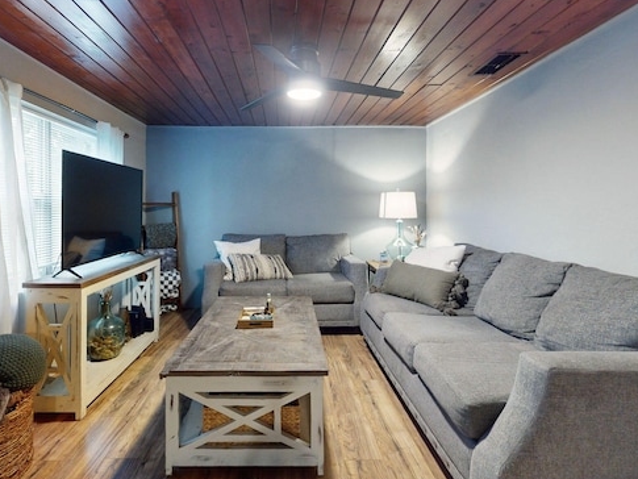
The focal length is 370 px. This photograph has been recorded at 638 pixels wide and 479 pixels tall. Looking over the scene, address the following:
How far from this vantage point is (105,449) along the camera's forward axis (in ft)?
6.16

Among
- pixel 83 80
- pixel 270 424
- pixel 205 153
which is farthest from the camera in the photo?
pixel 205 153

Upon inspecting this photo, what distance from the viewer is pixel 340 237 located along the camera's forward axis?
439 centimetres

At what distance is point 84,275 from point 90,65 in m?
1.46

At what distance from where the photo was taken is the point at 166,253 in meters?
4.14

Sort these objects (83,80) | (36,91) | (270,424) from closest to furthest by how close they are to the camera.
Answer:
(270,424), (36,91), (83,80)

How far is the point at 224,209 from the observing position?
4.49m

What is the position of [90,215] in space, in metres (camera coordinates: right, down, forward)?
(-1.63, -0.18, 2.50)

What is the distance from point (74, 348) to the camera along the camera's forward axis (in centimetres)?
211

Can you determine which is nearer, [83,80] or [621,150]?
[621,150]

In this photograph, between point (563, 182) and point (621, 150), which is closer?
point (621, 150)

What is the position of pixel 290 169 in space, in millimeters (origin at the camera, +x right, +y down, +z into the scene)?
(-374, -872, 4547)

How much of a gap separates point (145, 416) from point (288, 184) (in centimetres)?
300

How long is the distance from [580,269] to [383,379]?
142 cm

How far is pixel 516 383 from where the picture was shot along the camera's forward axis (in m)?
1.42

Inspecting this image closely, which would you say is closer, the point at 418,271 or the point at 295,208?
the point at 418,271

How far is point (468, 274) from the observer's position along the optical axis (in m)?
3.01

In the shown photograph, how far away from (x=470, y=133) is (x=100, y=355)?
3.67 m

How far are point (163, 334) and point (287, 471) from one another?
2.22 meters

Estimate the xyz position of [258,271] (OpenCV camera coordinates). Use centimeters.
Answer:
(-64, 32, 381)

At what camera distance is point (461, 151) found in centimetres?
383

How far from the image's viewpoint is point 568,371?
1.30 metres

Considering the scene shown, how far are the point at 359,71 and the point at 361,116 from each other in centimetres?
144
